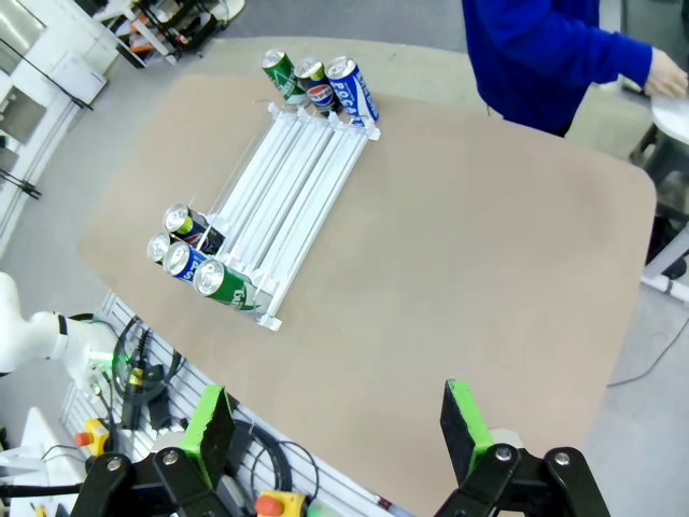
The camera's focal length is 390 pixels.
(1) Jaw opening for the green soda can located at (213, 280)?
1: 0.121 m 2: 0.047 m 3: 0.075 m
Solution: 2: 0.047 m
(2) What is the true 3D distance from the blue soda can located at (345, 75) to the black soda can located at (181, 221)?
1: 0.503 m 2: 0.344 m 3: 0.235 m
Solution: 2: 0.344 m
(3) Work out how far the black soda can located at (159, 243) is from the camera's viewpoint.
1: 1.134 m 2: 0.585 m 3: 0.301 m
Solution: 2: 0.585 m
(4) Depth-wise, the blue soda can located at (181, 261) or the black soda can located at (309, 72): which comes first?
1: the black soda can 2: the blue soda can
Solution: 2: the blue soda can
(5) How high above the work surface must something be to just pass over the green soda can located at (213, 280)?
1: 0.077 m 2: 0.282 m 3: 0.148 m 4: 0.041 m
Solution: 3: 0.148 m
